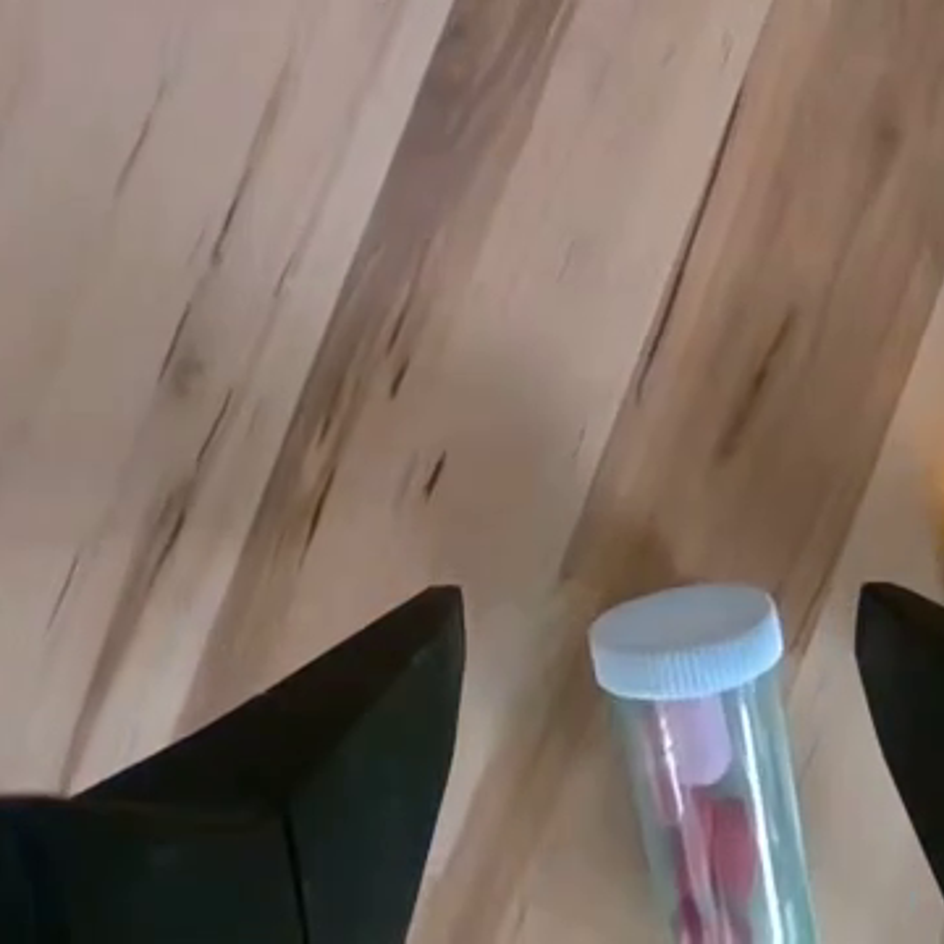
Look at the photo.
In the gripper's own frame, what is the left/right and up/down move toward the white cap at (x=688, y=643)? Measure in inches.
Right: 0.1 in, down: 0.2 in.

